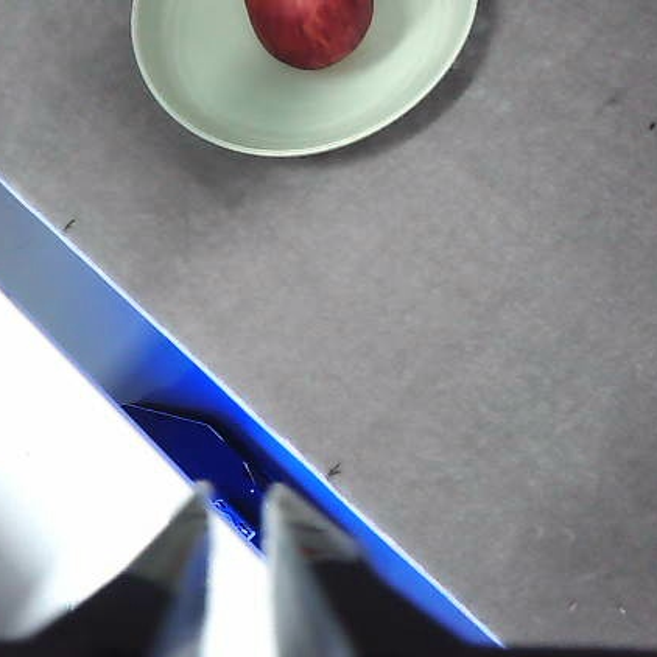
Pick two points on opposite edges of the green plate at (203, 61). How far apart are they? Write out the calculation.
Physical size ≈ 17.2 cm
Edges: (145, 77), (439, 77)
Apparent size = 439 - 145 = 294 px
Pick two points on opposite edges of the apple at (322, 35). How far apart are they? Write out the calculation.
Physical size ≈ 5.9 cm
Edges: (257, 35), (365, 35)
Apparent size = 365 - 257 = 108 px
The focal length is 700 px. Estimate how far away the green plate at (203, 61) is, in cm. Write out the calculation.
Distance from the camera = focal length · physical size / apparent size = 700 · 17.2 / 294 = 41.0 cm
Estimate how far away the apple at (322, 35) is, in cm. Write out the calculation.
Distance from the camera = focal length · physical size / apparent size = 700 · 5.9 / 108 = 38.2 cm
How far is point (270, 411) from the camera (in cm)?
38.5
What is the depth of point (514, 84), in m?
0.394
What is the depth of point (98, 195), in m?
0.434
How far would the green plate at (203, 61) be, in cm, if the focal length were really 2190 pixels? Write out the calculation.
Distance from the camera = focal length · physical size / apparent size = 2190 · 17.2 / 294 = 128.1 cm
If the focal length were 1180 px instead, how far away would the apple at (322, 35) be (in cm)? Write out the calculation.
Distance from the camera = focal length · physical size / apparent size = 1180 · 5.9 / 108 = 64.5 cm
